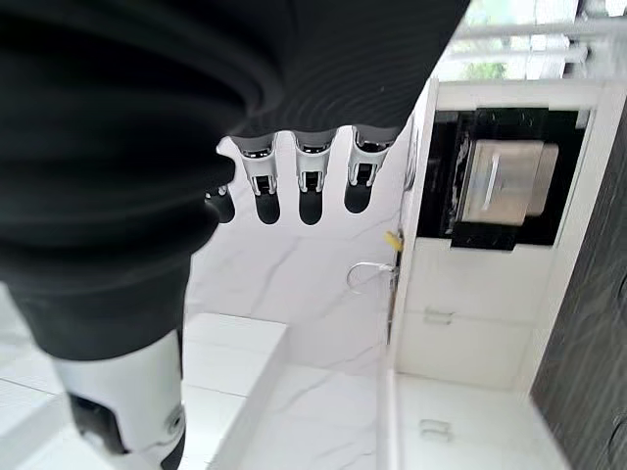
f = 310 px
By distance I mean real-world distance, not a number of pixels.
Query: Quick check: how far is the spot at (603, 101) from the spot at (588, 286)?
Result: around 730 mm
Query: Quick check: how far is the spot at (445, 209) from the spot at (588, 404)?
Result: around 961 mm
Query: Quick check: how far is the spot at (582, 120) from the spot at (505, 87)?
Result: around 274 mm
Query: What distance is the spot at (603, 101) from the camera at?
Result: around 1023 mm
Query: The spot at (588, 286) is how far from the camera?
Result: around 1294 mm
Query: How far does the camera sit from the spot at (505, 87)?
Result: around 1038 mm
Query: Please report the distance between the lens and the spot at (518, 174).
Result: around 1088 mm
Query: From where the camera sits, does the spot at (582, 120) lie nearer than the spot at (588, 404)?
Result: yes
